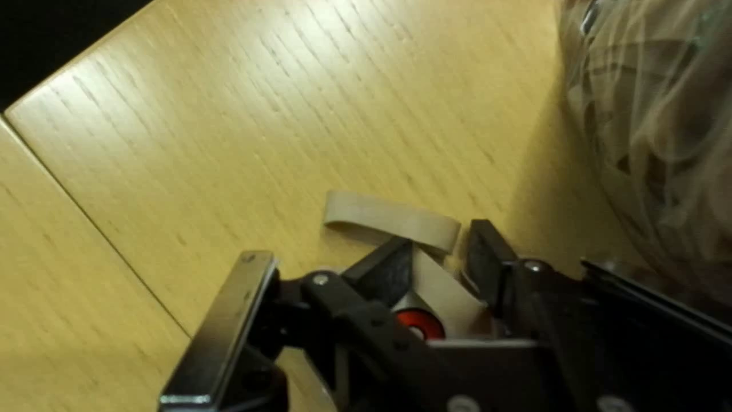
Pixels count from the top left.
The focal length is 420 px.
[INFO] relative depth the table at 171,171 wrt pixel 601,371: 82 mm.
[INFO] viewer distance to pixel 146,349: 162 mm.
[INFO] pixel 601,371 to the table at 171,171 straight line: 152 mm.
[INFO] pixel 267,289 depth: 112 mm.
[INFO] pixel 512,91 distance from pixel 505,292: 92 mm.
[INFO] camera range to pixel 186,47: 160 mm.
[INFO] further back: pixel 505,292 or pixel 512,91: Pixel 512,91.
